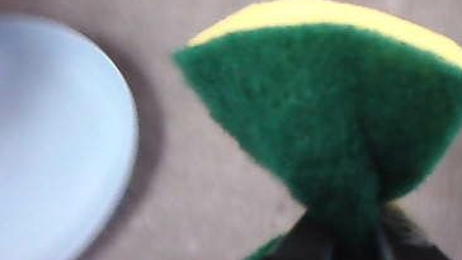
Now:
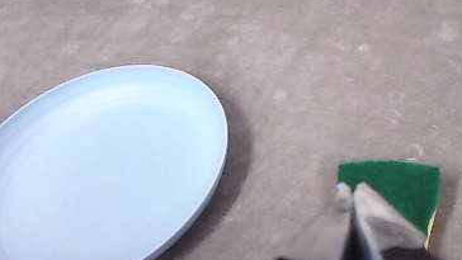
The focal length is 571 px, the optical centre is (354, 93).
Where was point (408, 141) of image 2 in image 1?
hidden
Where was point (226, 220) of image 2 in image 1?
[134, 223]
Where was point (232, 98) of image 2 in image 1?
[140, 63]
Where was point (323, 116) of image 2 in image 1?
hidden
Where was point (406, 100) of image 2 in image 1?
hidden
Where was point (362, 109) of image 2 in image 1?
hidden
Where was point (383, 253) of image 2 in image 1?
on the gripper
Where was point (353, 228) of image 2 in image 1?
on the gripper
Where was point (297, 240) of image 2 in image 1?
on the gripper
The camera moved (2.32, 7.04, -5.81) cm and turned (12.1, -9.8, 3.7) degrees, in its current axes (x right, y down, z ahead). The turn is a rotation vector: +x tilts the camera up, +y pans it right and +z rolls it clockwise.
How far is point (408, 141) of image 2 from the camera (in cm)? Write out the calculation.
Match in image 1: hidden, so can't triangulate
Estimated depth: about 42.7 cm
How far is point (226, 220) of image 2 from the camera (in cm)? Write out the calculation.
Match in image 1: (134, 223)
Lens distortion: small
With the camera's turn undone = (134, 223) rotated by (-12.1, 9.8, -3.7) degrees = (241, 360)
Shift in y = 360 - 220 = 140 px
Pixels from centre = 360 - 93 = 267 px
Depth = (focal length * move down - pixels from centre * move ahead) / shift = (571 * 7.04 - 267 * (-5.81)) / 140 = (4019.84 - (-1551.27)) / 140 = 5571.11 / 140 = 39.8 cm
